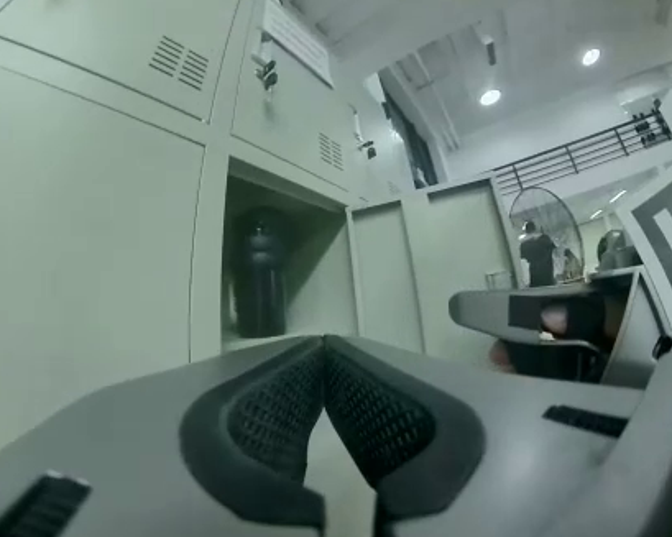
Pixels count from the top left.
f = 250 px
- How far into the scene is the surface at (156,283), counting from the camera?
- Approximately 0.178 meters
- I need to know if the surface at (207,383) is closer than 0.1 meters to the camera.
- Yes
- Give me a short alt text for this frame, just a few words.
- Gripper facing an open locker
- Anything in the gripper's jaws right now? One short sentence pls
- No, the gripper's jaws look empty.
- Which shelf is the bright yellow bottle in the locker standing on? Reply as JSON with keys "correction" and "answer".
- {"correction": "the bottle is dark, not bright yellow", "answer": "it stands on the floor of the open locker compartment"}
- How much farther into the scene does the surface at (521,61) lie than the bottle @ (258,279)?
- Approximately 3.253 meters
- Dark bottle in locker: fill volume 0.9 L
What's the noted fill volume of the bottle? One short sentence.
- The bottle's noted fill volume is 0.9 L.
